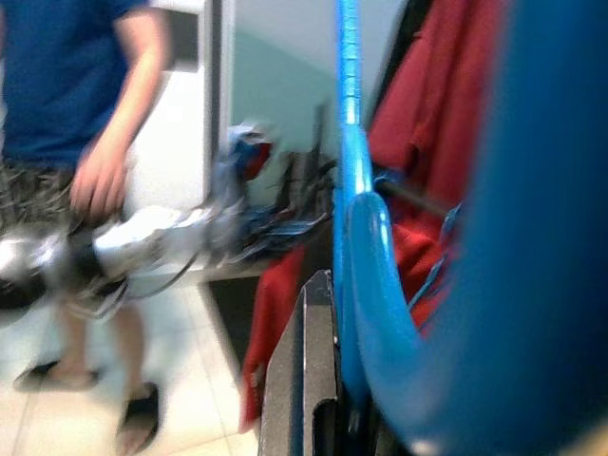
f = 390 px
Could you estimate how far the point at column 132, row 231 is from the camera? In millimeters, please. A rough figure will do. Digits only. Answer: 370
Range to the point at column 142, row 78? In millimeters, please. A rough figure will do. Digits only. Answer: 808
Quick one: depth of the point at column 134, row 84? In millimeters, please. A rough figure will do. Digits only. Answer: 798
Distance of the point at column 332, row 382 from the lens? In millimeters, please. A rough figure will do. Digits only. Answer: 66
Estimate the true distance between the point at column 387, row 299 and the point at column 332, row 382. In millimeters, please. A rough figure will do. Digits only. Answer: 18
